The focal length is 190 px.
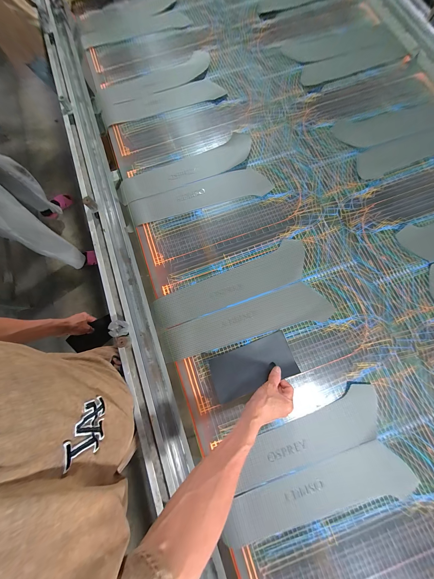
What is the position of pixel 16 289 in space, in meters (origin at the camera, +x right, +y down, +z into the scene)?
(-1.292, 0.001, 1.227)

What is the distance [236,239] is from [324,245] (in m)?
0.237

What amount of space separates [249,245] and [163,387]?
421 millimetres

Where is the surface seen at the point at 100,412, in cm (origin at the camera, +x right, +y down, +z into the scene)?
(-16.2, 16.9, 26.4)

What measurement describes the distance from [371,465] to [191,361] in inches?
17.44

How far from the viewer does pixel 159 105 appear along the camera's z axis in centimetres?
63.8

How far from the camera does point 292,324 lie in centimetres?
47.8

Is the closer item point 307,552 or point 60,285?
point 307,552

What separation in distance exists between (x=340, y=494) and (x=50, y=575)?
1.677 ft

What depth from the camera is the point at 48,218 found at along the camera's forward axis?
130.8 centimetres

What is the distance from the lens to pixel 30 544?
14.2cm

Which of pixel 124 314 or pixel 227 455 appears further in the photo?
pixel 124 314

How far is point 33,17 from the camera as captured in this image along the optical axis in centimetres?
83.2

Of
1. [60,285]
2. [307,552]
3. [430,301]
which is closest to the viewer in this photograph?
[307,552]

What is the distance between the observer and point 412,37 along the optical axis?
0.616 m

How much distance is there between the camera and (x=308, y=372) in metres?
0.454

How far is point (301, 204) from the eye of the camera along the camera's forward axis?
0.536 m

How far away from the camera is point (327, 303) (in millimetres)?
485

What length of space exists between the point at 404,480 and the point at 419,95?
1.019 metres

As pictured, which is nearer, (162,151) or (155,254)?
(155,254)

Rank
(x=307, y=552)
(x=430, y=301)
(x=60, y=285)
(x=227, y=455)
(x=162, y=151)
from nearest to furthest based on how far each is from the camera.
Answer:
(x=227, y=455)
(x=307, y=552)
(x=430, y=301)
(x=162, y=151)
(x=60, y=285)

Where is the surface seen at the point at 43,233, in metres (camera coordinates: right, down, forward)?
(-0.856, -0.278, 0.939)

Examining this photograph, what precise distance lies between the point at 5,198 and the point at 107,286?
2.578 feet
